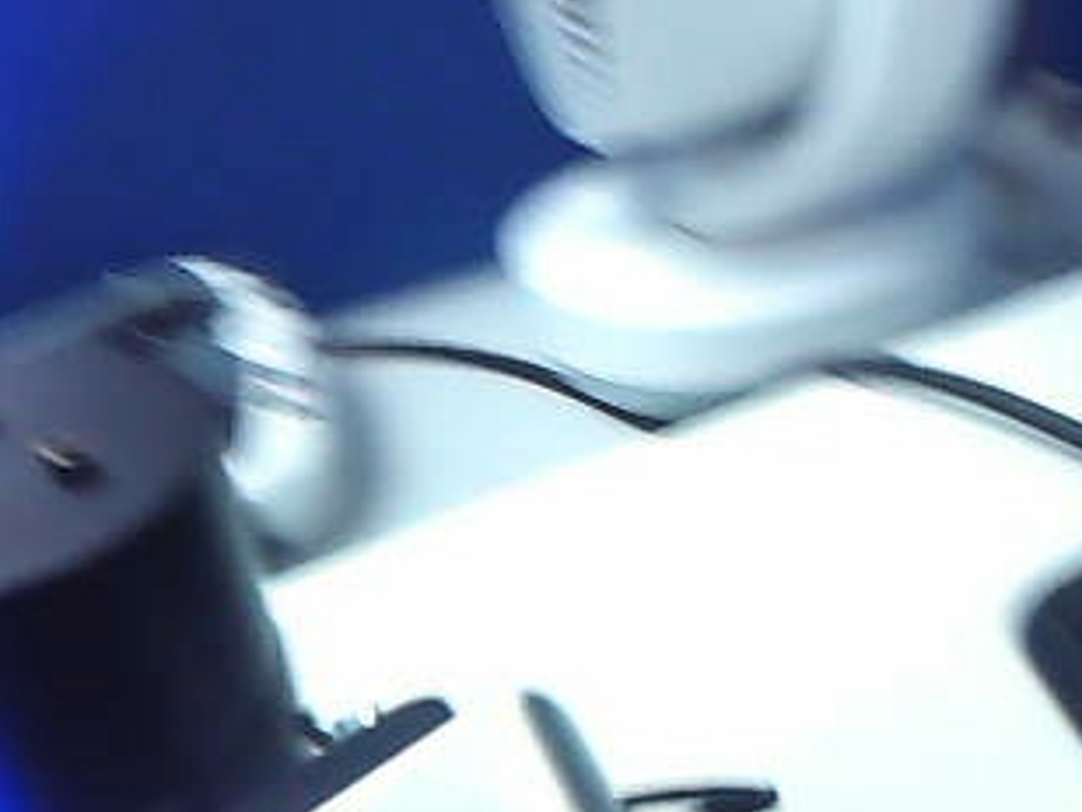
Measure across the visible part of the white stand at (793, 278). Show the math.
Actual span ≈ 20.2 cm
Endpoints: (512, 276), (985, 281)
Span in the image = √((985 − 512)² + (281 − 276)²) = 473 px
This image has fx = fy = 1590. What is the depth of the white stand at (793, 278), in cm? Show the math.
Distance from the camera = focal length × actual span ÷ span in the image = 1590 × 20.2 ÷ 473 = 67.9 cm
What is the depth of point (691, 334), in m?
0.62
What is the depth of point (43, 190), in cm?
71.5
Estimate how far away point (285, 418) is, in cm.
61.1
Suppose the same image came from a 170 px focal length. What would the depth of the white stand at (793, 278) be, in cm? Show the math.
Distance from the camera = focal length × actual span ÷ span in the image = 170 × 20.2 ÷ 473 = 7.3 cm
